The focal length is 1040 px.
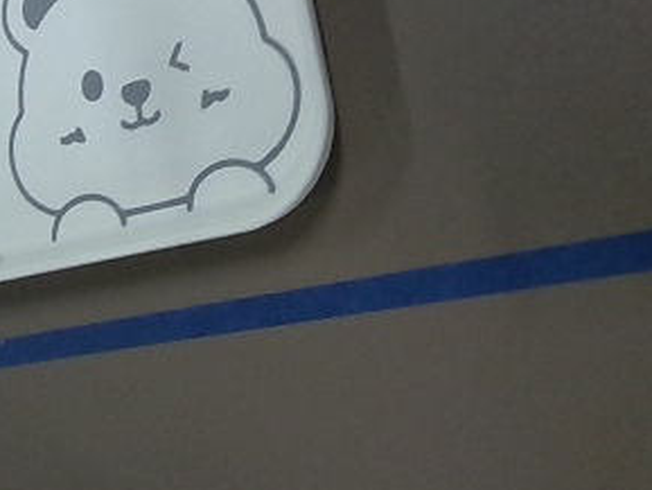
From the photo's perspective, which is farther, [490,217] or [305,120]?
[305,120]

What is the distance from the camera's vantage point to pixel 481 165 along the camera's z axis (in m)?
0.30

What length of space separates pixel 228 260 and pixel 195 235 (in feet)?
0.04

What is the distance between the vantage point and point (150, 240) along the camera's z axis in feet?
1.10

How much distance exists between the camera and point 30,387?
0.36 meters

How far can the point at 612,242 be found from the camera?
28.3 centimetres

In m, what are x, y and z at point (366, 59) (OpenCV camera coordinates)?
(0.012, -0.055, 0.308)

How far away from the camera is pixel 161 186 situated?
1.107 ft

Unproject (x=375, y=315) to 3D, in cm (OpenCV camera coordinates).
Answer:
(1.4, 2.0, 31.1)

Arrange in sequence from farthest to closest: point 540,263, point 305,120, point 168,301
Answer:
point 168,301
point 305,120
point 540,263

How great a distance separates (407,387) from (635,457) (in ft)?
0.20

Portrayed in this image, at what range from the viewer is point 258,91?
323mm

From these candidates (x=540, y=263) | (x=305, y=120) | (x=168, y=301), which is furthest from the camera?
(x=168, y=301)

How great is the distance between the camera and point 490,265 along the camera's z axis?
0.30 m

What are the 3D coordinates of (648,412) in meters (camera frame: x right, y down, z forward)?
(0.080, 0.041, 0.281)

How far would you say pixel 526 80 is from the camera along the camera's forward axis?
0.950ft

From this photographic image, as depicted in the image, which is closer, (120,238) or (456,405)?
(456,405)

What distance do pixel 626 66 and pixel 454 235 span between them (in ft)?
0.21

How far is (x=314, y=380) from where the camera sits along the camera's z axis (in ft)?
1.05

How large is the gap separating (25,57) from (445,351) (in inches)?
7.07

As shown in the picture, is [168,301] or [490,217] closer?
[490,217]

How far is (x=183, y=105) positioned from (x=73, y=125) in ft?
0.15

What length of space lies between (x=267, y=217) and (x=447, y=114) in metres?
0.06
